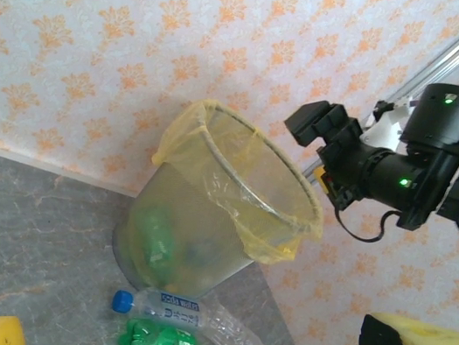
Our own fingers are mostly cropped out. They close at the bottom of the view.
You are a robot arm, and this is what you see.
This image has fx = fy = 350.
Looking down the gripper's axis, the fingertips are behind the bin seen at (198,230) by 36.3 centimetres.
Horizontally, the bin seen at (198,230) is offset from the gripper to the right.
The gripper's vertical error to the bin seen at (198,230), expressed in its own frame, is 17.8 centimetres down.
